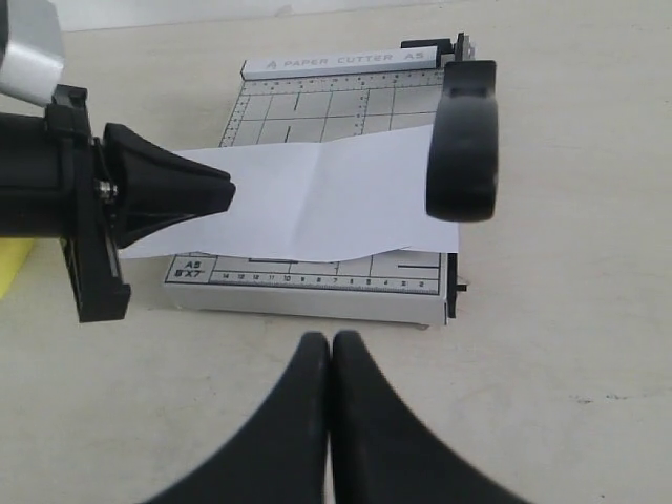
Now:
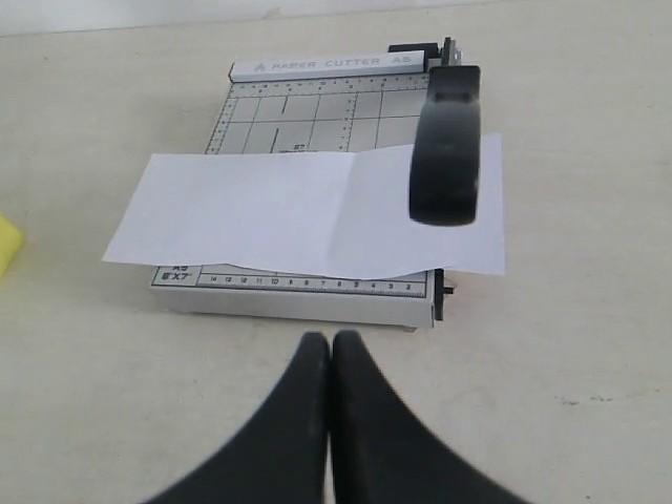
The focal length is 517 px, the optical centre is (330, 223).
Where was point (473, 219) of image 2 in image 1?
[491, 216]
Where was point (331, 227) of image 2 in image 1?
[343, 224]
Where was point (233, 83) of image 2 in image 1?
[245, 81]
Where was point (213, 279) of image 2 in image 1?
[226, 276]
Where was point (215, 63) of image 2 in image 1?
[227, 61]
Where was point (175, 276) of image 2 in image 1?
[188, 273]
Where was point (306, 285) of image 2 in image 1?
[318, 282]
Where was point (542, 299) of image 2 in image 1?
[556, 297]
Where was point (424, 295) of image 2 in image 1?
[437, 292]
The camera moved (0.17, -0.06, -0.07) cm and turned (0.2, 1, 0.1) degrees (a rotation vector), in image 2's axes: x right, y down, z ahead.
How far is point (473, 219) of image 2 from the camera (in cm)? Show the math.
In image 1: (491, 216)
Lens distortion: small
Without the rotation = (491, 216) rotated by (-0.2, -1, -0.1) degrees = (481, 218)
Disparity in x = 481 − 473 = 8 px, too small to triangulate
Depth ≈ 13.0 cm
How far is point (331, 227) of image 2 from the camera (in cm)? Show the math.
In image 1: (343, 224)
Lens distortion: small
Without the rotation = (343, 224) rotated by (-0.2, -1, -0.1) degrees = (334, 226)
Disparity in x = 334 − 331 = 3 px, too small to triangulate
Depth ≈ 32.9 cm
